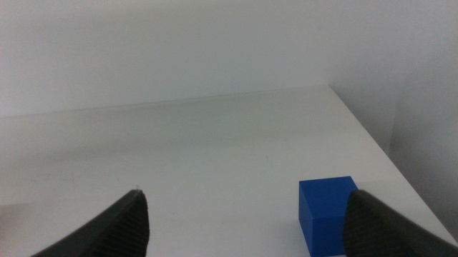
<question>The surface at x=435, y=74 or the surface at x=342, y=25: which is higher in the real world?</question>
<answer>surface at x=342, y=25</answer>
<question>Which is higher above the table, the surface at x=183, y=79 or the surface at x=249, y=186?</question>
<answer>surface at x=183, y=79</answer>
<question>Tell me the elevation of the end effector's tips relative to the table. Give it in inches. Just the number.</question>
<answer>6.5</answer>
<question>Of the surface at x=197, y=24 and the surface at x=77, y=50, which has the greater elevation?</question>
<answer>surface at x=197, y=24</answer>
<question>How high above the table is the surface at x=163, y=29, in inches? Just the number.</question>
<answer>5.5</answer>
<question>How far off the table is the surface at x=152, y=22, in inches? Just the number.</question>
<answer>6.1</answer>
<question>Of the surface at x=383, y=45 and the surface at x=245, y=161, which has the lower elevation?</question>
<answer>surface at x=245, y=161</answer>
